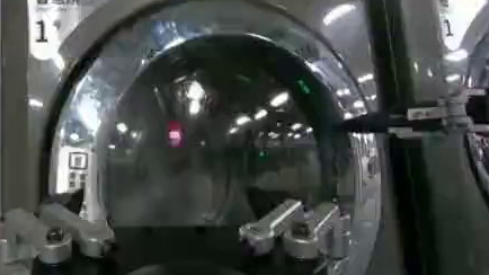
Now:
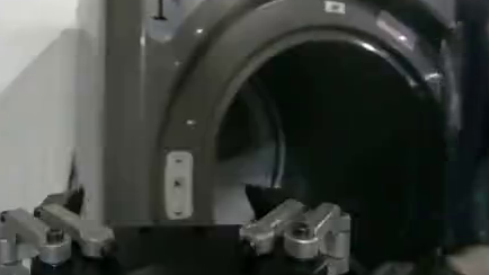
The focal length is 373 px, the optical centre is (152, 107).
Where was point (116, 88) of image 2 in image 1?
[8, 102]
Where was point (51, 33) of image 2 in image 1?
hidden
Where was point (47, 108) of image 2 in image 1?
hidden
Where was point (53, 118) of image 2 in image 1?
hidden
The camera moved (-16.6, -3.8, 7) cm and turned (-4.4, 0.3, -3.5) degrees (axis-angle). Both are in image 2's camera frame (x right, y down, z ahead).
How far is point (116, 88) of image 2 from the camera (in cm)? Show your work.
In image 1: (8, 102)
Lens distortion: small
Corrected for the turn = (8, 102) rotated by (4.4, -0.3, 3.5) degrees = (6, 64)
Parallax in x = 6 − 116 = -110 px
Pixels from centre = 6 − 152 = -146 px
Depth = (focal length × move right − pixels from centre × move ahead) / parallax = (373 × (-16.6) − (-146) × 7) / (-110) = (-6191.8 − (-1022)) / (-110) = -5169.8 / (-110) = 47.0 cm
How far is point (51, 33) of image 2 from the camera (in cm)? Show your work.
In image 1: hidden, so can't triangulate
Depth ≈ 125.9 cm
